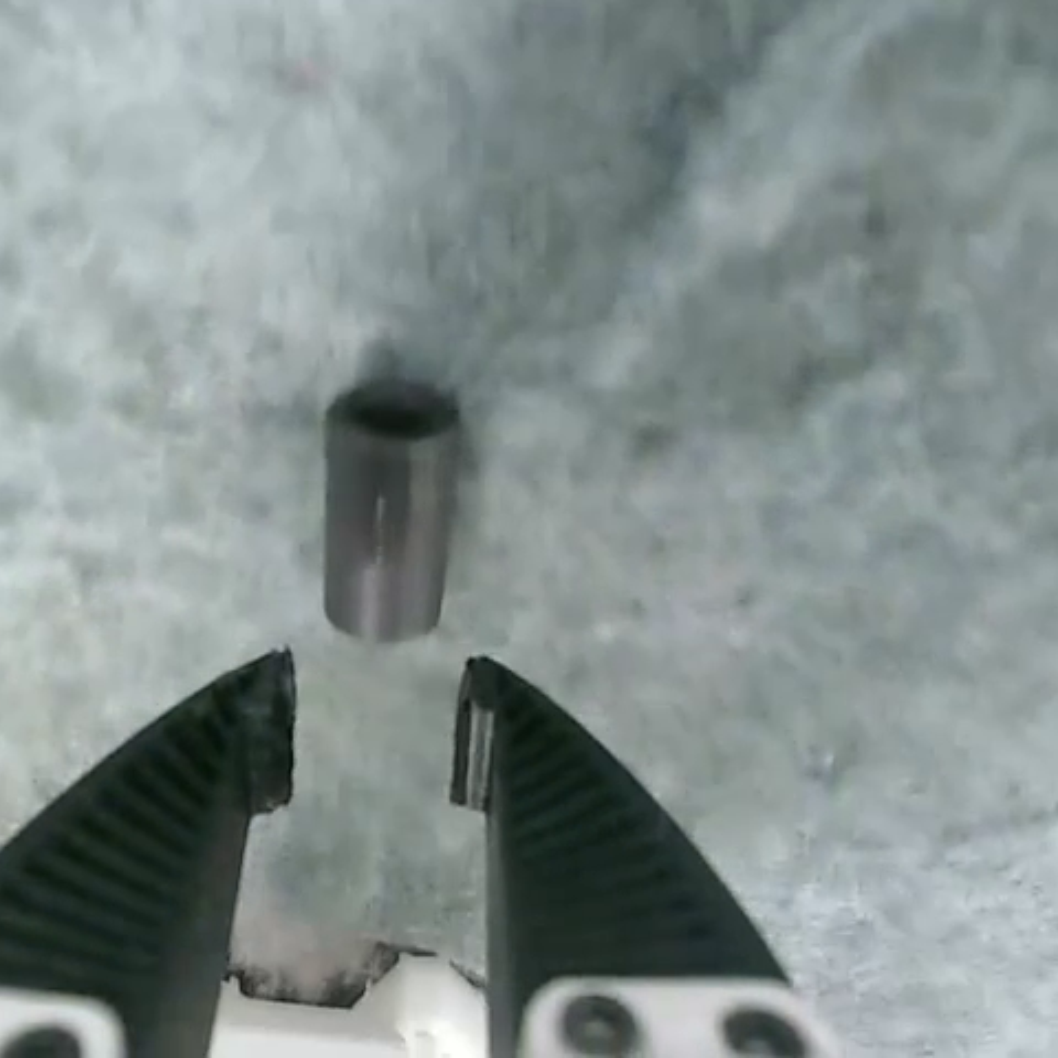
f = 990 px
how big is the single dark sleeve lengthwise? 3.9 centimeters.
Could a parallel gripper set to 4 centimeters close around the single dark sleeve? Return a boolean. True
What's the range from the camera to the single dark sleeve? 13.6 centimeters.
